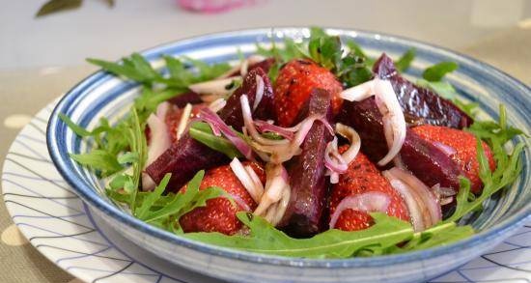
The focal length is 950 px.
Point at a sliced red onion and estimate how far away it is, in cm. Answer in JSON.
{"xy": [276, 146], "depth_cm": 38.2}
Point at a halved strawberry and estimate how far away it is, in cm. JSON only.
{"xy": [460, 149], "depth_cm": 40.6}
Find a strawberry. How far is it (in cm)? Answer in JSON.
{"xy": [221, 205], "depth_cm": 36.5}
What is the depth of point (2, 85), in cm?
54.1
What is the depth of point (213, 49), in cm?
51.4
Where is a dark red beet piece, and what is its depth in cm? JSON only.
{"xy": [309, 174], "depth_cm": 36.3}
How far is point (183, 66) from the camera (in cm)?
50.2
